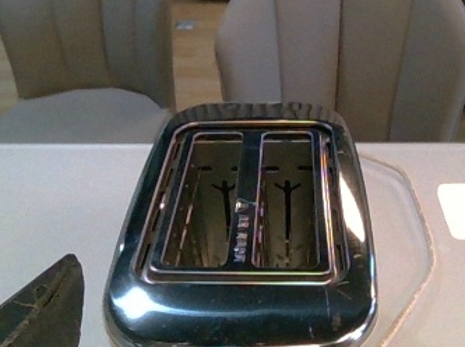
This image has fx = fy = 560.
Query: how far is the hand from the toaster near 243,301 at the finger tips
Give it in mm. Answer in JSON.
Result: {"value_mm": 196}
